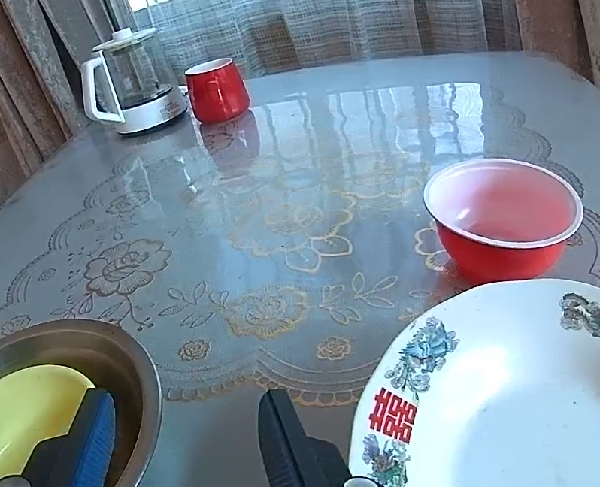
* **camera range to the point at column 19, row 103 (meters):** 1.16
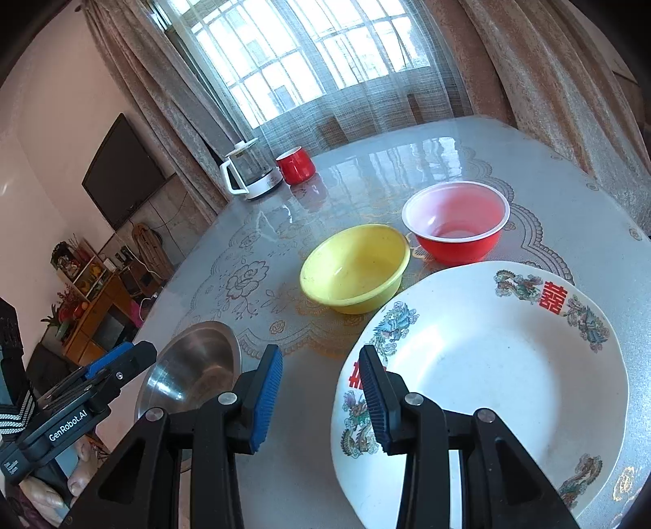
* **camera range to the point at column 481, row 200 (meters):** 0.22
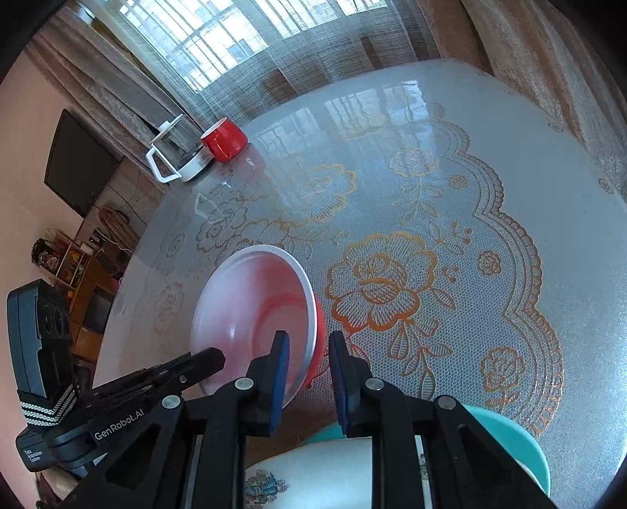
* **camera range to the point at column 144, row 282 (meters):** 0.41
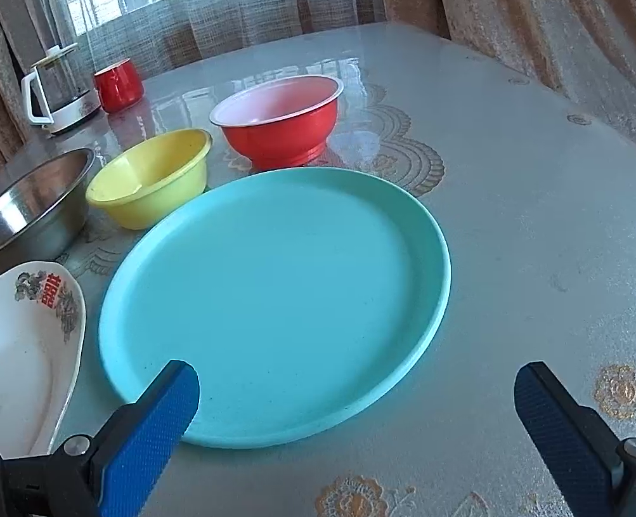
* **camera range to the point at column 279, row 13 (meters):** 0.99
